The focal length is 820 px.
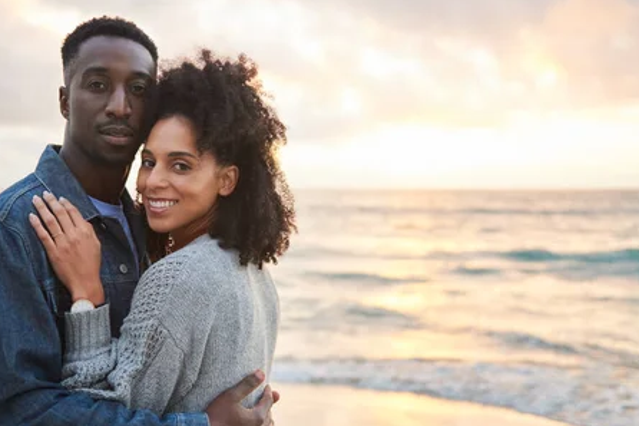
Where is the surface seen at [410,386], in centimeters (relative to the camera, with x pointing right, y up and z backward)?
(100, -191, -911)

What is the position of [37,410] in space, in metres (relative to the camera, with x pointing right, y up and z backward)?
(-0.72, -0.51, -2.08)

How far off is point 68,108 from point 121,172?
292 millimetres

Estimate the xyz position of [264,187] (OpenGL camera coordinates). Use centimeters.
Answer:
(-18, 8, -261)

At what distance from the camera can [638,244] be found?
91.7 feet

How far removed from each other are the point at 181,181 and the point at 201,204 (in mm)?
98

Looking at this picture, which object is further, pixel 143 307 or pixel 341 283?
pixel 341 283

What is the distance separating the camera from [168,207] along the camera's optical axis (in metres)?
2.52

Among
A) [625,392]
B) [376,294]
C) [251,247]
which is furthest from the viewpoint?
[376,294]

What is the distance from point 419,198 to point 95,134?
2358 inches

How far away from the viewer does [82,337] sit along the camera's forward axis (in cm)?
223

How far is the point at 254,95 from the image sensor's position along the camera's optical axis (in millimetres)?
2600

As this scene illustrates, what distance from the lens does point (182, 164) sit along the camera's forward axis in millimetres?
2508

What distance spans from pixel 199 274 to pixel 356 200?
55657 mm

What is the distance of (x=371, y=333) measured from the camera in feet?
42.8

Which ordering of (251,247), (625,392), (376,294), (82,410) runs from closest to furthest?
1. (82,410)
2. (251,247)
3. (625,392)
4. (376,294)

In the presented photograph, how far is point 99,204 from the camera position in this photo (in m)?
2.67

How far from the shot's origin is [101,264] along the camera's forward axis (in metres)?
2.48

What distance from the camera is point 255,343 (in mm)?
2445

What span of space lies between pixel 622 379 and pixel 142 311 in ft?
30.4

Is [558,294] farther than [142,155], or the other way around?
[558,294]

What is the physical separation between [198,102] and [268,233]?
452 mm
